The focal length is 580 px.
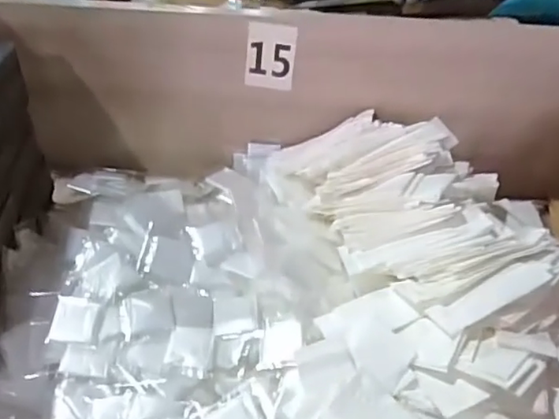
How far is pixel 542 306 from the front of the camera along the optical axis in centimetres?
45.7

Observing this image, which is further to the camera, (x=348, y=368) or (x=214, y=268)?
(x=214, y=268)

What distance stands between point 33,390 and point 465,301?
34.9cm

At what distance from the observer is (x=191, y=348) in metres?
0.483

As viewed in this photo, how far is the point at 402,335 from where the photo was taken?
0.448 m

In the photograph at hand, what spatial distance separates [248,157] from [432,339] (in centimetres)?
31.0

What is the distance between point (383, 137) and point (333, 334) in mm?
219

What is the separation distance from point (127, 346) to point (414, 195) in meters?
0.281

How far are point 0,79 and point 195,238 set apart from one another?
224 millimetres

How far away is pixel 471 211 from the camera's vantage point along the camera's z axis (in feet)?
1.709

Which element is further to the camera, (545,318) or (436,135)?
(436,135)

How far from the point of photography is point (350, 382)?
0.433 m

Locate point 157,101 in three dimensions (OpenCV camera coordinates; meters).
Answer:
(-0.140, -0.124, 0.670)

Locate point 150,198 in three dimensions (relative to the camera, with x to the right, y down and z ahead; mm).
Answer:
(-130, -12, 587)

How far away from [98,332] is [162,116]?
286 millimetres

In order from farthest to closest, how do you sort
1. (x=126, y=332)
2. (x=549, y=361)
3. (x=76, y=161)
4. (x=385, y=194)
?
(x=76, y=161) → (x=385, y=194) → (x=126, y=332) → (x=549, y=361)

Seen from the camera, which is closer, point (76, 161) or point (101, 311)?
point (101, 311)

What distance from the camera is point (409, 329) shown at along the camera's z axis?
45.0cm

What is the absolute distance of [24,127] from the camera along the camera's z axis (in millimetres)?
574

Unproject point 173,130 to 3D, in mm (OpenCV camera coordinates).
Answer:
(-125, -93, 687)

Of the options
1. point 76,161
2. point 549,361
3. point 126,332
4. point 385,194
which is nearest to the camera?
point 549,361

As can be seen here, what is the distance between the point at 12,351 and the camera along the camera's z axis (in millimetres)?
464

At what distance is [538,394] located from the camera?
1.346ft
